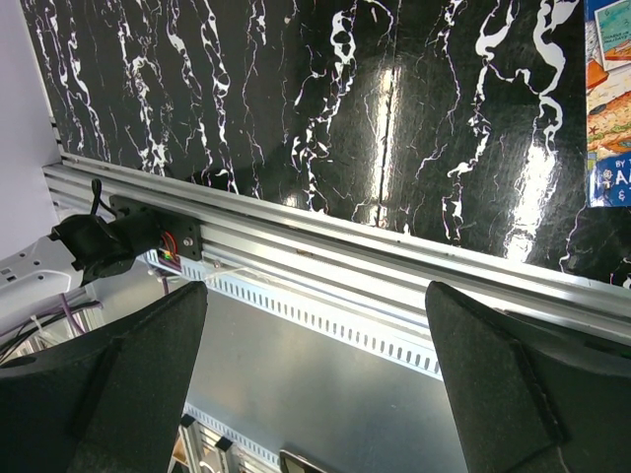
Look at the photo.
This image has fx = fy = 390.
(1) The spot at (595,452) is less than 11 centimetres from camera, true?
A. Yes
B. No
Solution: A
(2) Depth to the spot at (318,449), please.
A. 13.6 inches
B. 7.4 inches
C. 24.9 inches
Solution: C
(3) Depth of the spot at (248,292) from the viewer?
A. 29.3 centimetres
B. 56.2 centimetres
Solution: B
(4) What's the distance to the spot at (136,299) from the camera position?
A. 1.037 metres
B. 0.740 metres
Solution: B
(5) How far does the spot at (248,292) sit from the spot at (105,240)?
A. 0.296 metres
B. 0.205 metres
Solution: B
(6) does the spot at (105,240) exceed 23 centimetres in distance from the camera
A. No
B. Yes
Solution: B
